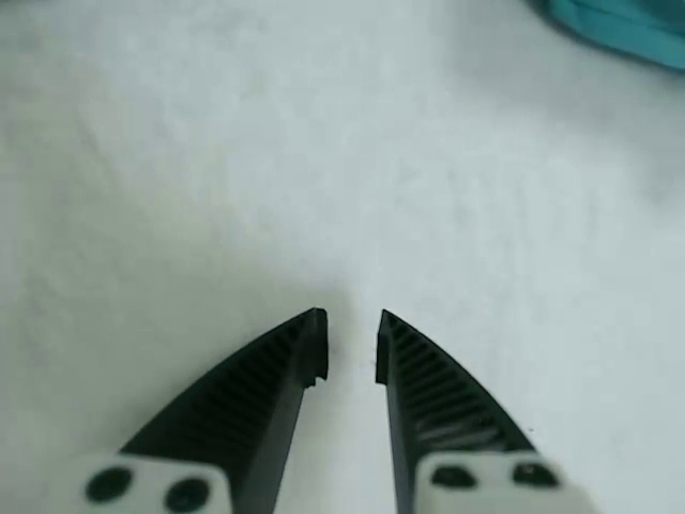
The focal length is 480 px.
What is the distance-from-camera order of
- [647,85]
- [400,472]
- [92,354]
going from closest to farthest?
[400,472] → [92,354] → [647,85]

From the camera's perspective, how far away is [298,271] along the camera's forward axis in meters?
0.137

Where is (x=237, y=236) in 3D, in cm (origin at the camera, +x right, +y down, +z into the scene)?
(-2.8, -0.4, 13.6)

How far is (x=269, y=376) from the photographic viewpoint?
10.4cm

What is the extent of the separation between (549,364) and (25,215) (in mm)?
153

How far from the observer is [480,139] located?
0.486 feet

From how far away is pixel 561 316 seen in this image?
0.483ft

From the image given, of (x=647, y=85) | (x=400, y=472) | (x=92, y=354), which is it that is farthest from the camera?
(x=647, y=85)

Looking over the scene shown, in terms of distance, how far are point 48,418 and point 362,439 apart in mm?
82

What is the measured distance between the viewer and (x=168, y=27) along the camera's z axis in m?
0.138

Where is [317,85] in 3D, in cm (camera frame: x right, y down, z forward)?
(-0.6, -4.8, 14.2)

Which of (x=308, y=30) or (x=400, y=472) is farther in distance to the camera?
(x=308, y=30)

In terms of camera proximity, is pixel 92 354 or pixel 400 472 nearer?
pixel 400 472

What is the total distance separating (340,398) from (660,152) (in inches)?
5.03

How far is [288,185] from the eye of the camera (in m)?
0.139

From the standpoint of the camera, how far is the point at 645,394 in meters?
0.149

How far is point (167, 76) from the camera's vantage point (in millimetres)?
136

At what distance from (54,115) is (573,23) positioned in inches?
5.97

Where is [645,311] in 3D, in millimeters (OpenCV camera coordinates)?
(96, 19, 151)

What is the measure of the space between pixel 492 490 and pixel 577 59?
0.138 metres

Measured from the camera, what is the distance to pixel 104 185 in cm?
13.2

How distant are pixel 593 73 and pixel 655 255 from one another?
61 mm
